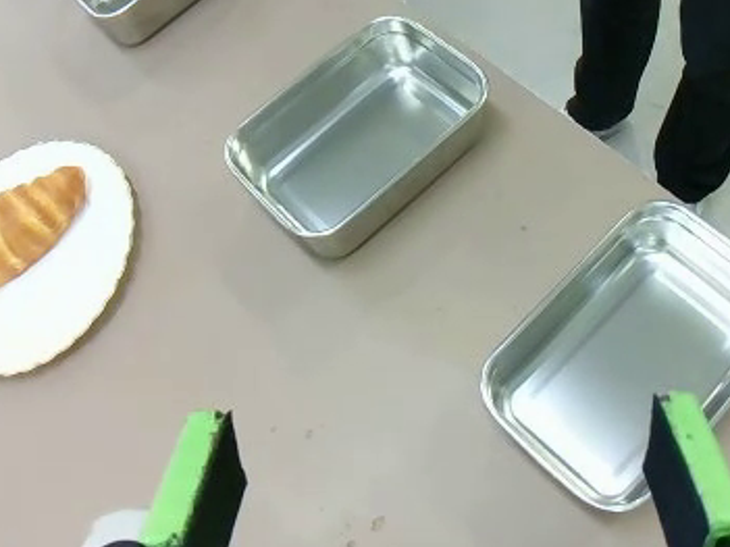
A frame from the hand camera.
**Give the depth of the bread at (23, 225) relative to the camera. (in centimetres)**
59.7 centimetres.

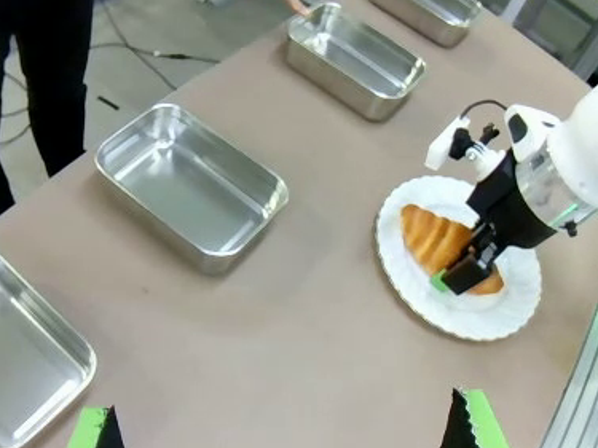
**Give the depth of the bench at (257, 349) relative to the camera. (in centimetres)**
55.2 centimetres.

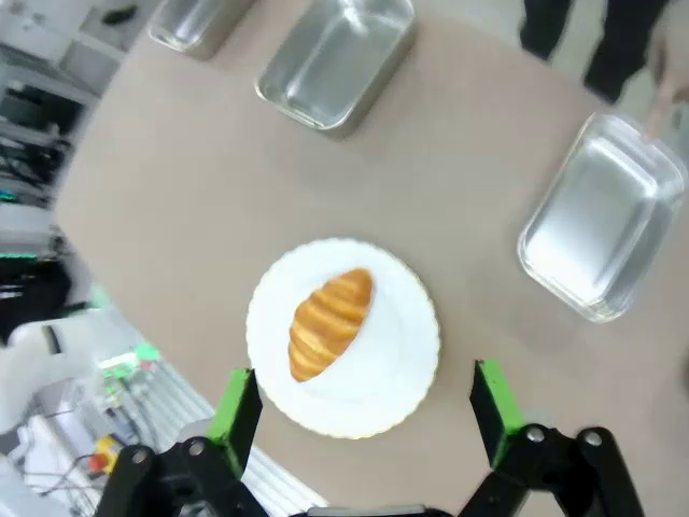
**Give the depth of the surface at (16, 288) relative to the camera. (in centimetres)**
142.9 centimetres.

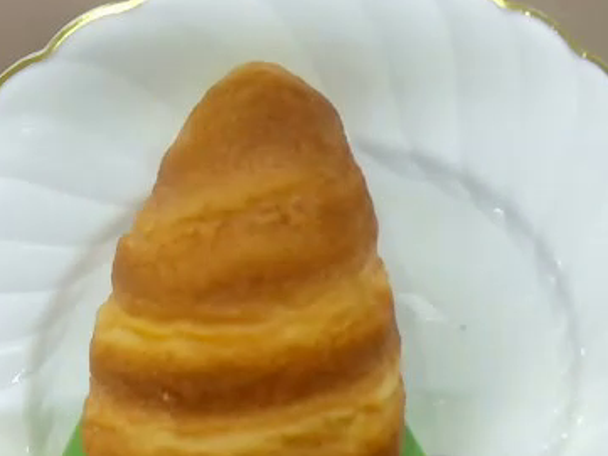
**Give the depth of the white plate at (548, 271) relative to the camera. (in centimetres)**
13.7 centimetres.

